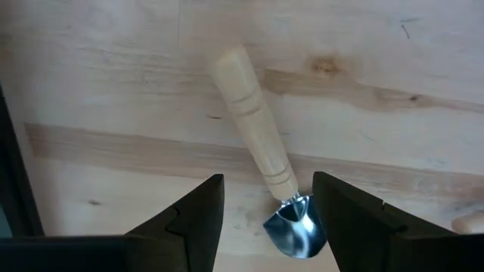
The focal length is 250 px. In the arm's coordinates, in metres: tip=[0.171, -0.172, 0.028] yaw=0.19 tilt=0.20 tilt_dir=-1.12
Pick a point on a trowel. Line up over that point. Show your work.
Trowel: at (261, 162)
Going straight down, the gripper lands at: (260, 149)
Gap right in the picture ≈ 0.000 m
Gap up in the picture ≈ -0.009 m
Picture right, in the arm's axes = (cos(yaw), sin(yaw)) = (cos(0.19), sin(0.19)) = (0.982, 0.189)
Picture up, in the arm's axes = (-sin(yaw), cos(yaw)) = (-0.189, 0.982)
Move = gap right × picture right + gap up × picture up = 0.000 × (0.982, 0.189) + (-0.009) × (-0.189, 0.982) = (0.002, -0.009) m
Goal = tip + move = (0.171, -0.172) + (0.002, -0.009) = (0.173, -0.181) m
Length of the move = √(0.002² + (-0.009)²) = 0.009 m
Lined up before the move (within 0.02 m)? 0.009 < 0.02, so yes
